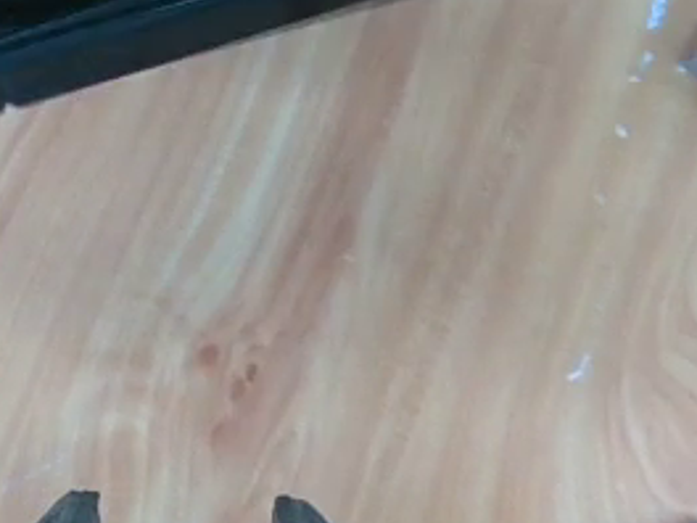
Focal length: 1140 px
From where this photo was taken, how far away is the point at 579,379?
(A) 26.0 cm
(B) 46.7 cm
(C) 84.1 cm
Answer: A
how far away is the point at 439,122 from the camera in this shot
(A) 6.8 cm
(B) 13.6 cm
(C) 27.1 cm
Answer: C
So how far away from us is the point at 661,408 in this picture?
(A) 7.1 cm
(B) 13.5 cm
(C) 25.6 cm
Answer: C
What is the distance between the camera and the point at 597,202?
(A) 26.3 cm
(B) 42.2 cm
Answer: A
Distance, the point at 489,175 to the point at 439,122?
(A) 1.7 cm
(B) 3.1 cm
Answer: A
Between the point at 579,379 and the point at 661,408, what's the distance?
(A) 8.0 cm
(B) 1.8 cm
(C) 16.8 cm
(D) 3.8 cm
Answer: B
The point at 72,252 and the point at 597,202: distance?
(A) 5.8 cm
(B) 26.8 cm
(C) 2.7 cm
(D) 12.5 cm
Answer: D
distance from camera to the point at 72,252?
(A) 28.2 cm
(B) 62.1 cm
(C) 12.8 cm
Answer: A
